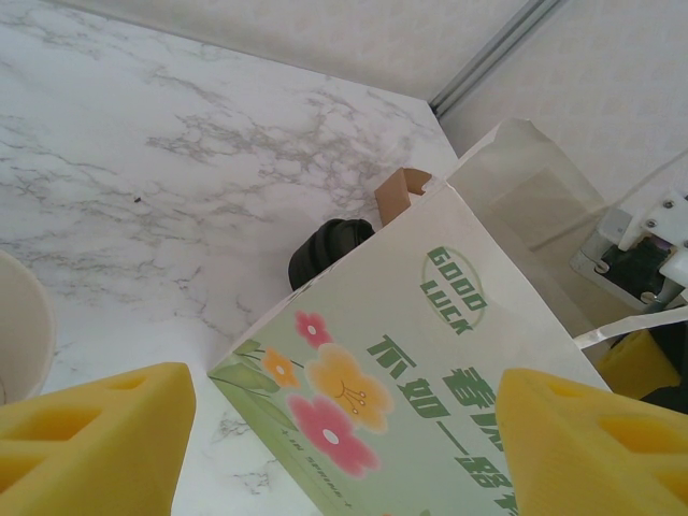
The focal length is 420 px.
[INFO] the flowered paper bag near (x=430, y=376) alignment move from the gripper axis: right: 1.5 inches, down: 2.6 inches
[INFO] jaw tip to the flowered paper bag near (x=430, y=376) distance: 4.1 inches
